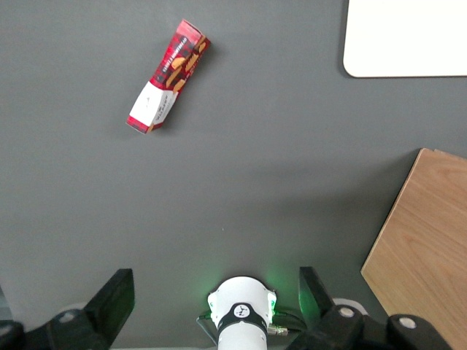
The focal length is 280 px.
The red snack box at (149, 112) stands ten centimetres high.
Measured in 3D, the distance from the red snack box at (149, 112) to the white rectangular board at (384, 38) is forty-nine centimetres.
